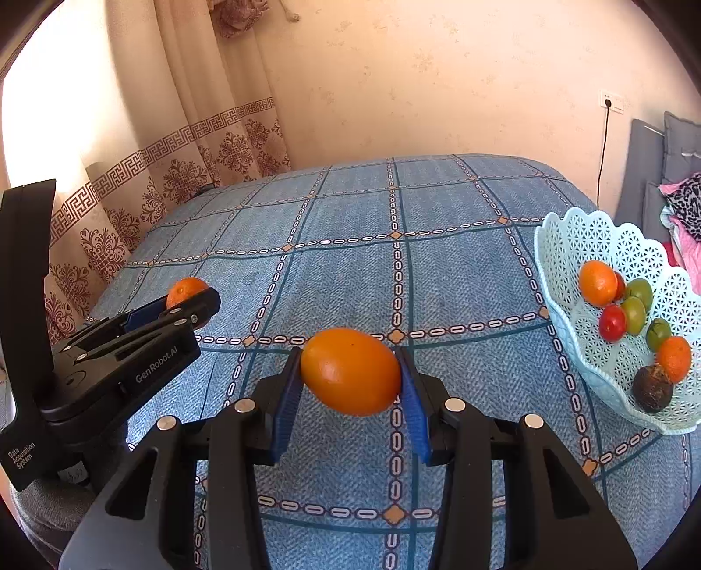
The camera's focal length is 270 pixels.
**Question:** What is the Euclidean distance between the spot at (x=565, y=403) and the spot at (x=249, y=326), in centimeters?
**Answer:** 26.3 centimeters.

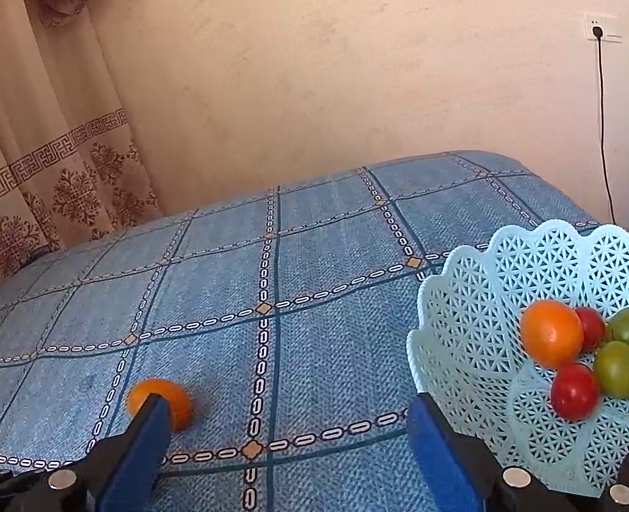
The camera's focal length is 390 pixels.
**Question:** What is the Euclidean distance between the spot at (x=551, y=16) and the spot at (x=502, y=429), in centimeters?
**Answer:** 126.2 centimeters.

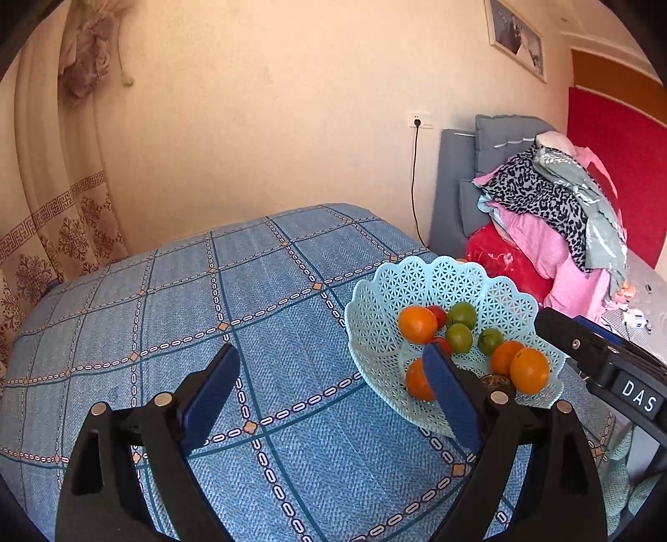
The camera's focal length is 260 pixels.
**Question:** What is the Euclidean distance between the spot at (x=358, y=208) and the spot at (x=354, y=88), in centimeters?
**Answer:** 82.0 centimeters.

